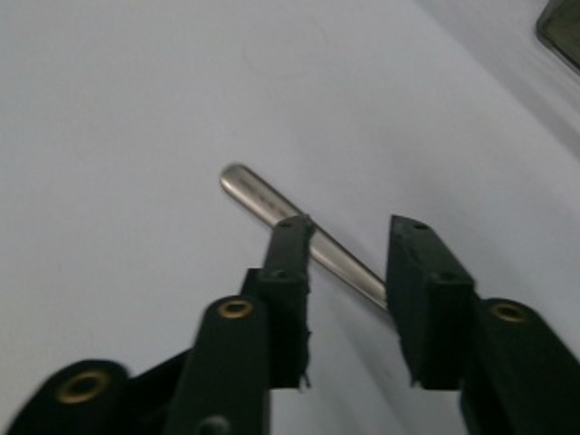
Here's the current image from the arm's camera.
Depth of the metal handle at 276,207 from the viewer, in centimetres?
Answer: 15.4
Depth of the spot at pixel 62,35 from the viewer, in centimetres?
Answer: 20.0
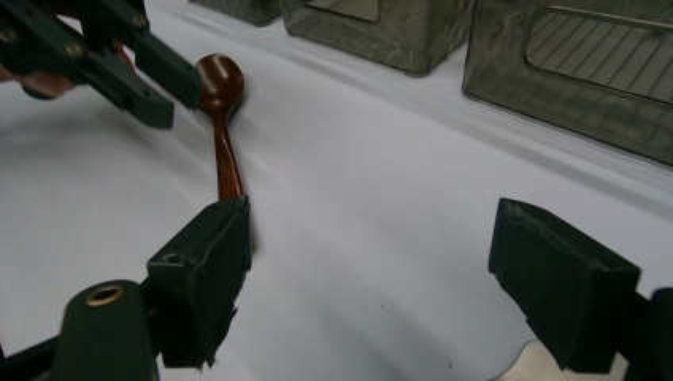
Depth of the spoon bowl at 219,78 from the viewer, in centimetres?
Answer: 24.5
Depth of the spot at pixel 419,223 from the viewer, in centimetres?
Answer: 16.5
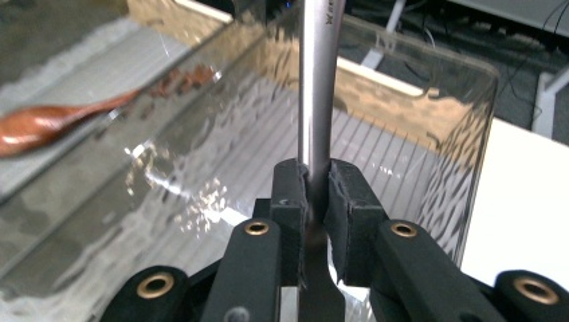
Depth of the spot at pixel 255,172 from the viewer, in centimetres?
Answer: 22.5
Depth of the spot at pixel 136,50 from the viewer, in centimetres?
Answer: 29.7
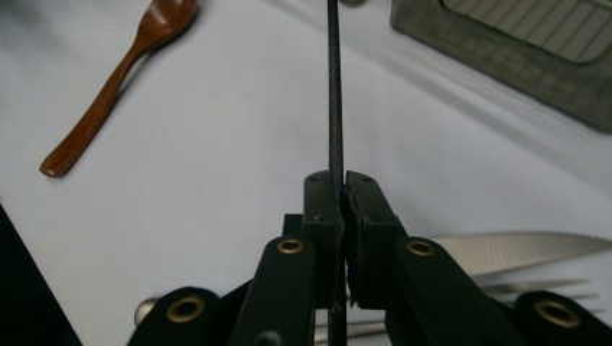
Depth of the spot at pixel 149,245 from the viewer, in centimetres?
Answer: 17.8
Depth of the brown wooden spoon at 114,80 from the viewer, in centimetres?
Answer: 22.4
